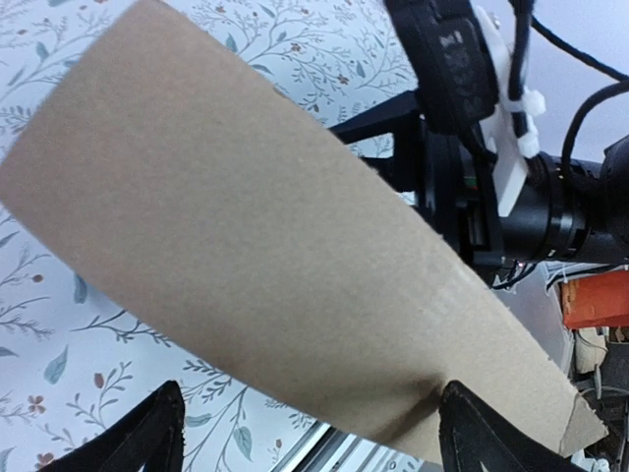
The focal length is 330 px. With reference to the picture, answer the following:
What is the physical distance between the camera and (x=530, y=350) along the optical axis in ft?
0.327

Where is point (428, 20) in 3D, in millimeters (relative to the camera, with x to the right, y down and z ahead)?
(31, -56, 74)

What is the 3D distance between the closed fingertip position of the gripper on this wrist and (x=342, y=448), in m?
0.244

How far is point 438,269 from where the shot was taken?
0.084m

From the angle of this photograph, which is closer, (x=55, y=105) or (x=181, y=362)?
(x=55, y=105)

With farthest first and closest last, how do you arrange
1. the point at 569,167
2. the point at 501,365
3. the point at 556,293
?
the point at 556,293 > the point at 569,167 > the point at 501,365

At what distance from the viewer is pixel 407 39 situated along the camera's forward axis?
0.258ft

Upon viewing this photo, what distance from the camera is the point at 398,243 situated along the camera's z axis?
0.080 meters

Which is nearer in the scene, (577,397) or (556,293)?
(577,397)

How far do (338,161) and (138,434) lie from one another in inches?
3.18

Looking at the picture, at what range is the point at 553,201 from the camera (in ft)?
0.414

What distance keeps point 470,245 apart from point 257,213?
0.084 m

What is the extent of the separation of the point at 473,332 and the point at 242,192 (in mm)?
79

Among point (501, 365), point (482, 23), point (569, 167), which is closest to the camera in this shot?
point (482, 23)

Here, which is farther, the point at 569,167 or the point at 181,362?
the point at 181,362

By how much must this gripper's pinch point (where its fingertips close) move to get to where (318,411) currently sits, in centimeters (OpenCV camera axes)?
(0.2, -0.2, -0.8)

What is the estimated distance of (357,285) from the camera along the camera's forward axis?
7.9 centimetres

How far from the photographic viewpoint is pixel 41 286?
18.3cm

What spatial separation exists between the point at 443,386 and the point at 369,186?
6.9 centimetres

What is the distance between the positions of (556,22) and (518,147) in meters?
0.590

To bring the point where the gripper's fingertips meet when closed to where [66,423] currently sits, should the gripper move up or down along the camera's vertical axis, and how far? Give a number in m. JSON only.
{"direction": "down", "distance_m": 0.083}

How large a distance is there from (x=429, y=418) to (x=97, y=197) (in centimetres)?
11.4

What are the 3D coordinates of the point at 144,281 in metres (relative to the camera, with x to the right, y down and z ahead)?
(-0.037, 0.011, 0.068)

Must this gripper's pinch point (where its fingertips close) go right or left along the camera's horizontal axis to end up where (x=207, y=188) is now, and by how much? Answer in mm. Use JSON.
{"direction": "left", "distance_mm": 22}

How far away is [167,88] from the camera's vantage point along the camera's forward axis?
6.1cm

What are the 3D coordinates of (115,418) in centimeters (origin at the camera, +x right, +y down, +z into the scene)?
(-14.1, 13.5, 18.7)

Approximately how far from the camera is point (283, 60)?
1.184 feet
